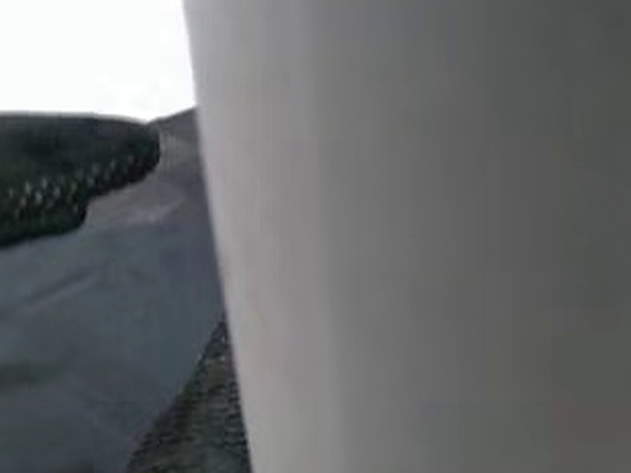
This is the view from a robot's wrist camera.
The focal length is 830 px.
pixel (x=172, y=433) vs pixel (x=407, y=84) farther: pixel (x=172, y=433)
camera-to-pixel (x=507, y=11) distance (inches): 1.7
pixel (x=427, y=145) observed depth (inches): 1.9
